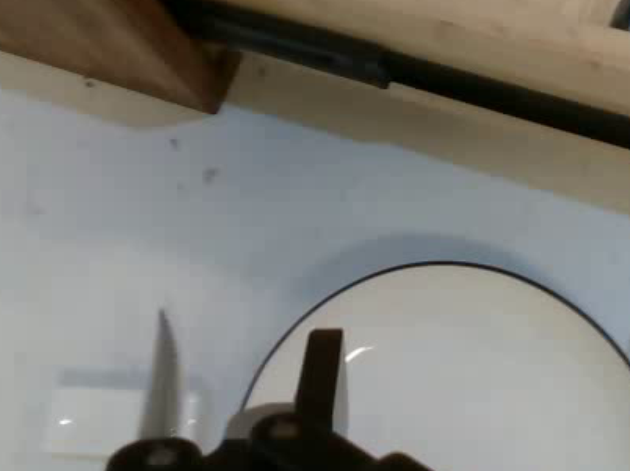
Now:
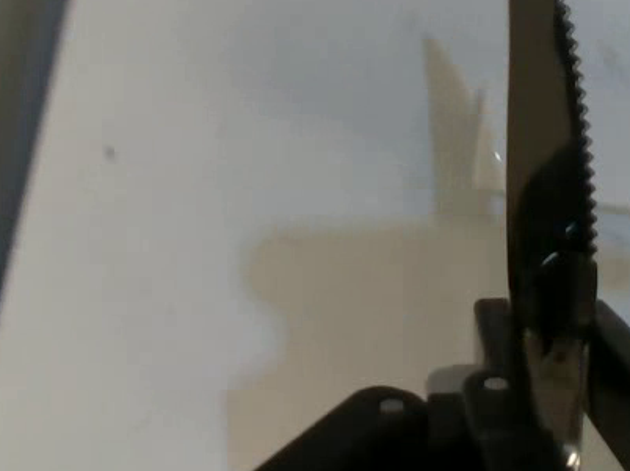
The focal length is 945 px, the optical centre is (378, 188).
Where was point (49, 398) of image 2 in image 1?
out of view
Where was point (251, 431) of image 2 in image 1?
out of view
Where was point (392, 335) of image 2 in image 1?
out of view
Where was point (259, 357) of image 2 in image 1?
out of view
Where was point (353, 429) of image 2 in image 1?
on the gripper
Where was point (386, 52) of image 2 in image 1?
out of view
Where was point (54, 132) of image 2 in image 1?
out of view
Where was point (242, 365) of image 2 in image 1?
out of view
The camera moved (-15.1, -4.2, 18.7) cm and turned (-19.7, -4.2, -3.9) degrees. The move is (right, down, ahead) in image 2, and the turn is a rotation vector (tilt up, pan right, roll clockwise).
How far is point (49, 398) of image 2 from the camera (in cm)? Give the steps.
In image 1: out of view, so can't triangulate
Depth by eye ≈ 31.6 cm
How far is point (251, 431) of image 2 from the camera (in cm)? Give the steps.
In image 1: out of view, so can't triangulate
Depth by eye ≈ 30.1 cm
